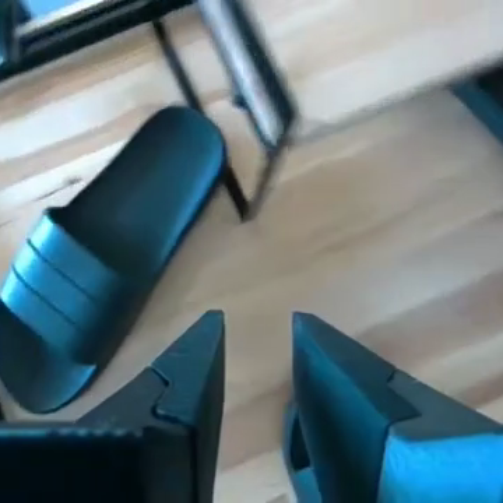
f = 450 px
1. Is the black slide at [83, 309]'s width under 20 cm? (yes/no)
yes
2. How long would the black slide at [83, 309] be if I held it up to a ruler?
26.0 cm
